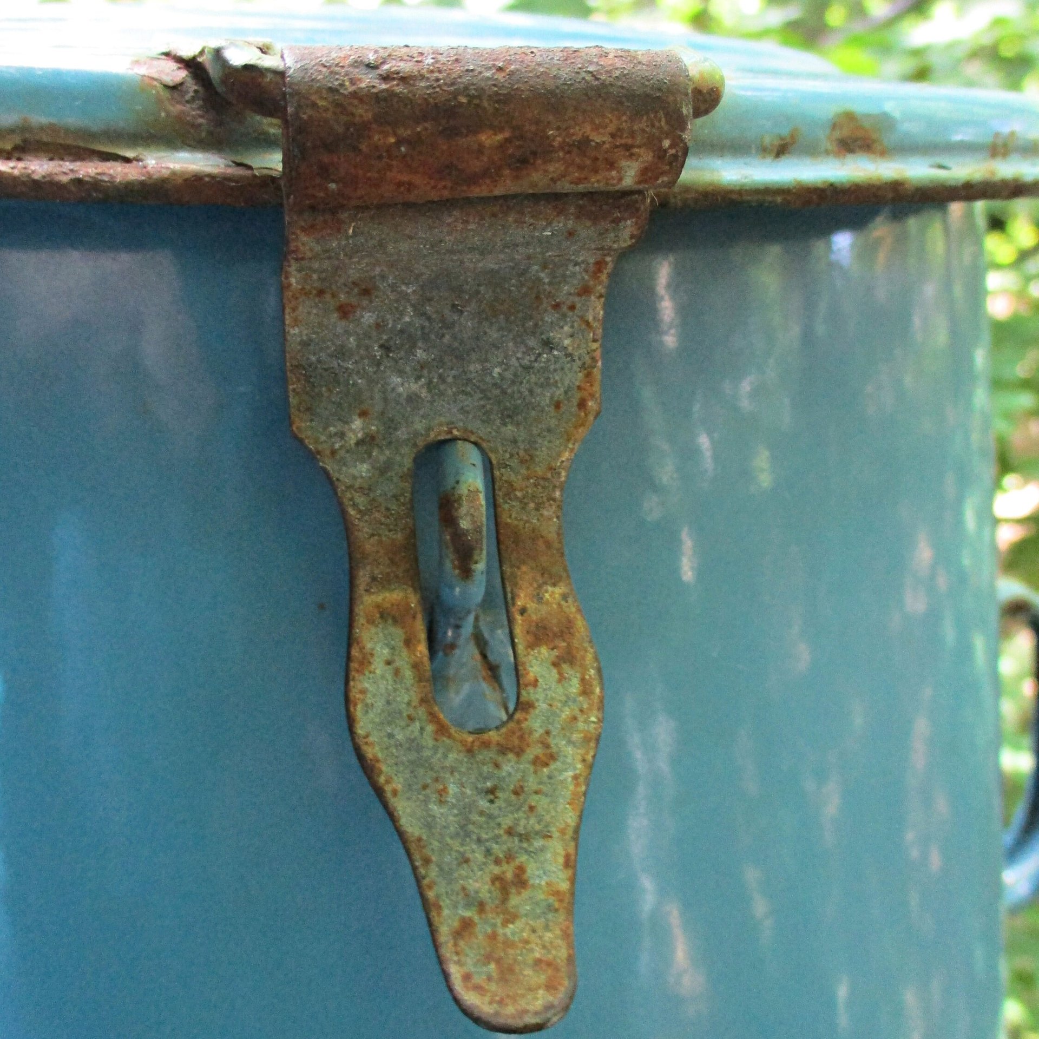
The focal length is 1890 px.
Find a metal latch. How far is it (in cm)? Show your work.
Pixel: (494, 365)
Opposite edges: (451, 52), (487, 1026)
Size in pixels = √((487 − 451)² + (1026 − 52)²) = 975 px
Actual size ≈ 9.1 cm
Depth = focal length × actual size / size in pixels = 1890 × 9.1 / 975 = 17.6 cm
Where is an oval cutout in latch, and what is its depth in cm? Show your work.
Pixel: (462, 586)
Opposite edges: (446, 441), (479, 731)
Size in pixels = √((479 − 446)² + (731 − 441)²) = 292 px
Actual size ≈ 2.9 cm
Depth = focal length × actual size / size in pixels = 1890 × 2.9 / 292 = 18.8 cm
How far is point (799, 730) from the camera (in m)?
0.21
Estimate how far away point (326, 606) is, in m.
0.19
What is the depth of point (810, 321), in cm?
20.7
